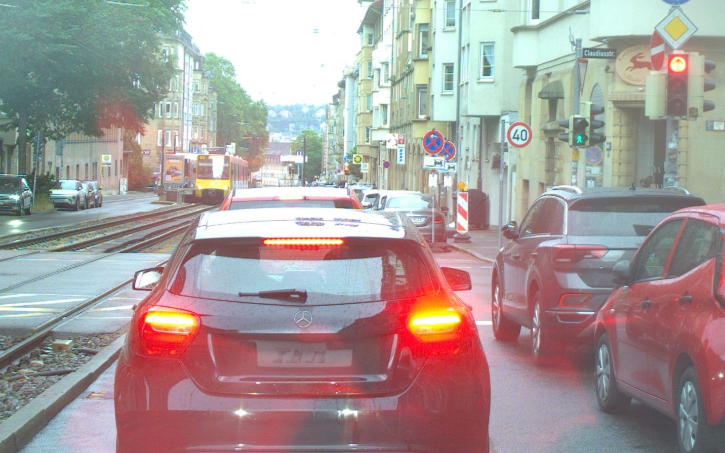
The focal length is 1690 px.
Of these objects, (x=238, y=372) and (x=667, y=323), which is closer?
(x=238, y=372)

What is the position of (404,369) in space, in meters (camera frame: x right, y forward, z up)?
(0.18, 7.39, -0.62)

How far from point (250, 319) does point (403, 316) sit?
69cm

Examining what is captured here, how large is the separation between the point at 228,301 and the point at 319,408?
0.63m

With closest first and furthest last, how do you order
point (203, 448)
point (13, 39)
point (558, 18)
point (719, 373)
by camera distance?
1. point (203, 448)
2. point (719, 373)
3. point (558, 18)
4. point (13, 39)

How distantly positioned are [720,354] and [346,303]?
2.48 m

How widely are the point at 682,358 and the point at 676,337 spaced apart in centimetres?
16

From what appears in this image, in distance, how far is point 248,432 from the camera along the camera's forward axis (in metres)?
7.54

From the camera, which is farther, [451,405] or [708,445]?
[708,445]

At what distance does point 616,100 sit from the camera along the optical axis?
1453 inches

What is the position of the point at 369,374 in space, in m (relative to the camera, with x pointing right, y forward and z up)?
(0.03, 7.55, -0.66)

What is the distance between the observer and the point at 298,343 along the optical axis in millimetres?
7588

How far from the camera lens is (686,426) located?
31.7 ft

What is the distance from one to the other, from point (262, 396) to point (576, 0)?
126ft

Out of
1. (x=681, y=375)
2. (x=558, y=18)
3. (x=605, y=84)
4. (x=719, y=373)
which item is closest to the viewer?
(x=719, y=373)

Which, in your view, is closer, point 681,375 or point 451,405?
point 451,405

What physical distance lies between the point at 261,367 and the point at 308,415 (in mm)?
300

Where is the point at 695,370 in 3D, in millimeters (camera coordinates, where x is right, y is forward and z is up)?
(1897, 9697, -814)

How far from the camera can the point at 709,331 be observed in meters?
9.27

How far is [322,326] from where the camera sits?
24.9 feet

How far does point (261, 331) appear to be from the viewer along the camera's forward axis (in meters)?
7.59

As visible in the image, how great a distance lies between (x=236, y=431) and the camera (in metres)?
7.53

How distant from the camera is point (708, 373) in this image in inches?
364
